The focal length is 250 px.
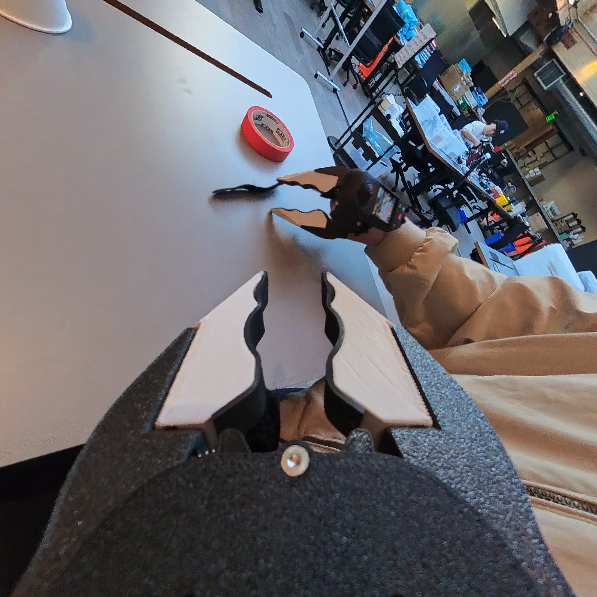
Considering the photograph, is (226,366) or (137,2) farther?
(137,2)

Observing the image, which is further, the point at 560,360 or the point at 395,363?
the point at 560,360

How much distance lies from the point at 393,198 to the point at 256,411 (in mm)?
297

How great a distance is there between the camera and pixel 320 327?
0.38 metres

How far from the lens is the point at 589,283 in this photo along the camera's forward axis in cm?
367.4

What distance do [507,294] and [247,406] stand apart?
438 millimetres

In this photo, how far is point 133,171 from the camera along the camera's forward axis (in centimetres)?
29.7

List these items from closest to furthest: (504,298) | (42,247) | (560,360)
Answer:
1. (42,247)
2. (560,360)
3. (504,298)

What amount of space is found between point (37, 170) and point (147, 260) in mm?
123

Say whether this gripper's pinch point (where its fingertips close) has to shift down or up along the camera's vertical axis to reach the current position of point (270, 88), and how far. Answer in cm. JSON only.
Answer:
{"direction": "up", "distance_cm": 45.4}

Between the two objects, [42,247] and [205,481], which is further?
[42,247]

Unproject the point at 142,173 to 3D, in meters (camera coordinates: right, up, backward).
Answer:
(-0.188, 0.152, -0.303)

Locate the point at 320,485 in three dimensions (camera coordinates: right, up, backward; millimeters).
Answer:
(4, -36, -48)

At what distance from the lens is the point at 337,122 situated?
3361mm

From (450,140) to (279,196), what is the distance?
10.904 feet

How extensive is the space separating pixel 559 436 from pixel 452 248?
0.26 m

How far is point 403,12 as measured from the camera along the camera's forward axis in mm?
3705

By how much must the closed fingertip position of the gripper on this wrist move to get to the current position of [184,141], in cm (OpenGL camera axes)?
(-16.3, 21.1, -20.6)

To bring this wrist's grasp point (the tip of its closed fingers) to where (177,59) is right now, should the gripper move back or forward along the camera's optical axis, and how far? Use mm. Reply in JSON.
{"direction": "forward", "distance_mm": 258}

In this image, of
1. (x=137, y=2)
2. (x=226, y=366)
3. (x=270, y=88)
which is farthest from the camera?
(x=270, y=88)

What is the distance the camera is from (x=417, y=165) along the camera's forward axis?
3404mm

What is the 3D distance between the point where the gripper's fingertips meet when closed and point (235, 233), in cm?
23.2

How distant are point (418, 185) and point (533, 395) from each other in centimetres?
421.7

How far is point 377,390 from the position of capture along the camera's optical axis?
70 millimetres

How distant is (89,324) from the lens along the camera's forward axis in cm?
22.1

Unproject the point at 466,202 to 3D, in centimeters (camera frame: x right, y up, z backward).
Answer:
(201.8, 114.9, -300.1)

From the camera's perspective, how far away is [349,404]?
68mm
